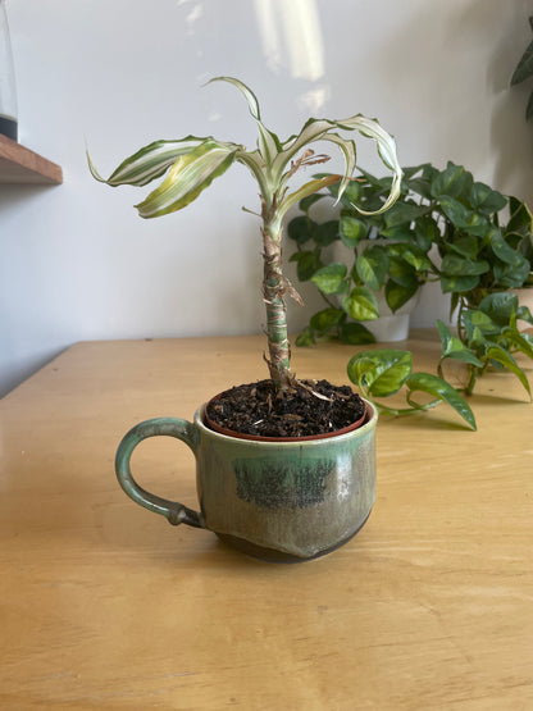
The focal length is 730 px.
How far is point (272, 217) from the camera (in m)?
0.369
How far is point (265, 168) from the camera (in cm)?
36.8
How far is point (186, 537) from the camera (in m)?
0.403
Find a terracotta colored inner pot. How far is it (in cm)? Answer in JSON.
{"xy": [282, 438], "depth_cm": 35.3}
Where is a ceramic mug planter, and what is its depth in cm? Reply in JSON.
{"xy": [267, 487], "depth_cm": 35.4}
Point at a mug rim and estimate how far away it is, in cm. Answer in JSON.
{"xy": [294, 441], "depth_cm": 35.2}
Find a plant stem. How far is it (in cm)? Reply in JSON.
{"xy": [276, 302], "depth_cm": 37.6}
